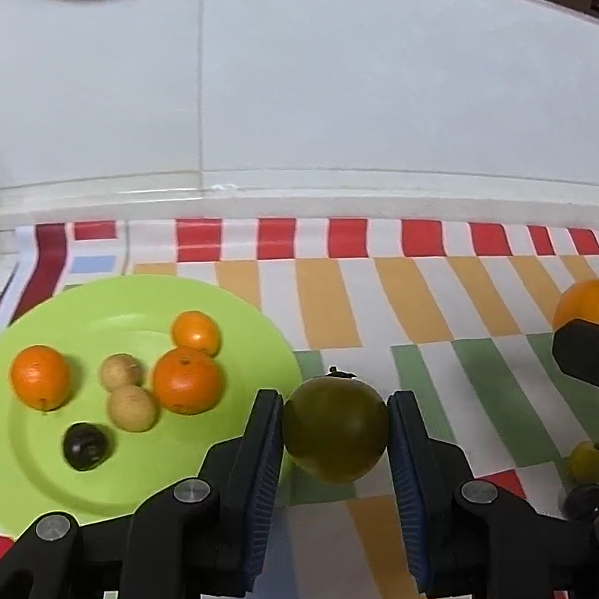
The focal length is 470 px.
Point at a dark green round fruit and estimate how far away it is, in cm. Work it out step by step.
Pixel: (335, 429)
Endpoints: (298, 464), (373, 388)
Size in pixels = sqrt((373 - 298)^2 + (464 - 388)^2) = 107 px
Actual size: about 2.6 cm
Distance = focal length * actual size / size in pixels = 470 * 2.6 / 107 = 11.4 cm
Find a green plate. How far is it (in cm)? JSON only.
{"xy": [34, 491], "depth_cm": 19.7}
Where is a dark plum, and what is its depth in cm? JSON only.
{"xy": [86, 445], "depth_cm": 21.4}
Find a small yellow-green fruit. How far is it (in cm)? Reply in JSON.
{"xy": [589, 459], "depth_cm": 24.1}
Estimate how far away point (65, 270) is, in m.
0.361
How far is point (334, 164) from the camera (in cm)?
41.4
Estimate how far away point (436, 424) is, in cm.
28.3
